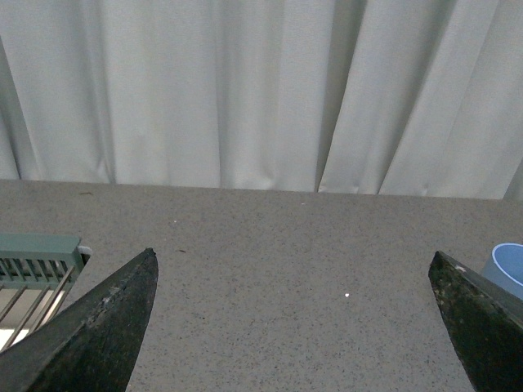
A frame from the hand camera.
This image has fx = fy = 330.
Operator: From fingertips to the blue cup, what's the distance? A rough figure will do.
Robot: 41 centimeters
